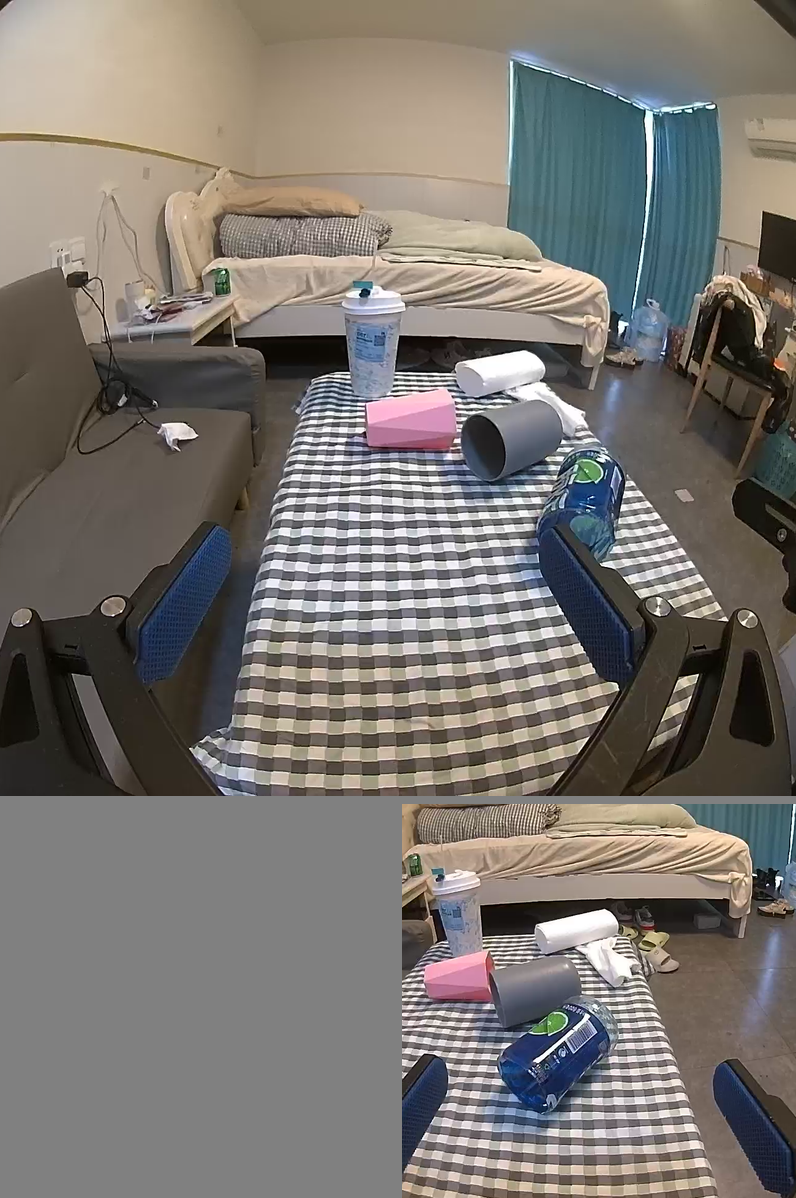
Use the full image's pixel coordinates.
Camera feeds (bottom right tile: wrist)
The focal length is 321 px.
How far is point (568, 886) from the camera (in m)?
1.62
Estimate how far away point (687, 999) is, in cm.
128.0
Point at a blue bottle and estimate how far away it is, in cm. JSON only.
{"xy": [559, 1053], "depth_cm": 26.2}
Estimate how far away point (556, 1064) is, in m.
0.26
